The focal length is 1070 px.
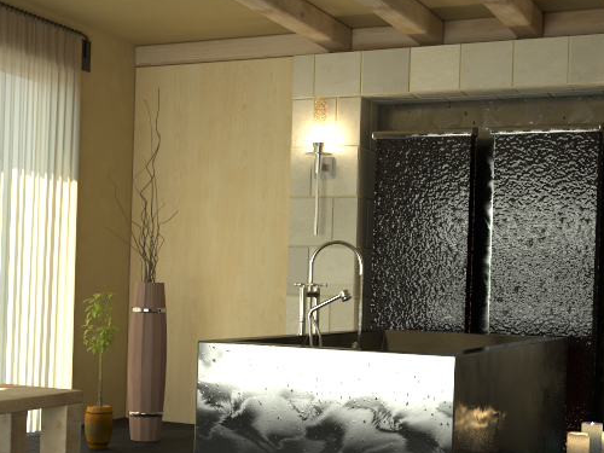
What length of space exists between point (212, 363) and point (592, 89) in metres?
3.13

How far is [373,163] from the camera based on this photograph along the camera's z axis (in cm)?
685

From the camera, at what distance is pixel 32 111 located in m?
6.58

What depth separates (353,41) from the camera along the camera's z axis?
7022mm

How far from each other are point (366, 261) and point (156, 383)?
4.97 ft

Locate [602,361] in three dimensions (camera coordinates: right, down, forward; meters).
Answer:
(1.74, 0.79, 6.23)

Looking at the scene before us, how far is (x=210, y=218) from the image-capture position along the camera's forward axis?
7.38 m

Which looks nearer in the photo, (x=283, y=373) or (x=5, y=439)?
(x=283, y=373)

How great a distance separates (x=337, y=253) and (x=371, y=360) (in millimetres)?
2688

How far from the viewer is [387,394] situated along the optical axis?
3.93 meters

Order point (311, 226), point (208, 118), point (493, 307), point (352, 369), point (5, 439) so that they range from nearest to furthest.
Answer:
1. point (352, 369)
2. point (5, 439)
3. point (493, 307)
4. point (311, 226)
5. point (208, 118)

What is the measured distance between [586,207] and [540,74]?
0.80 m

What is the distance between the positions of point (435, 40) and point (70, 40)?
233 cm

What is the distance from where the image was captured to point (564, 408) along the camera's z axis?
226 inches

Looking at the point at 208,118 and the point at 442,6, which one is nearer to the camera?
the point at 442,6

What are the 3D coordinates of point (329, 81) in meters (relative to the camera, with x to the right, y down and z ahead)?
(0.17, -0.89, 6.72)

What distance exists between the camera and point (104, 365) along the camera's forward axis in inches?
289

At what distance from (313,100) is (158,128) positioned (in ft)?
4.50

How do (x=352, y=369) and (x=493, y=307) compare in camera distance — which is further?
(x=493, y=307)

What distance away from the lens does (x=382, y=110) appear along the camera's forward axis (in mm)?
6892

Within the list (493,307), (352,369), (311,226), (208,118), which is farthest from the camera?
(208,118)

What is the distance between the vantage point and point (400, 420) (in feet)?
12.8

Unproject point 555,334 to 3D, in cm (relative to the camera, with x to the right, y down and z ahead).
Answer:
(143, 61, 607)
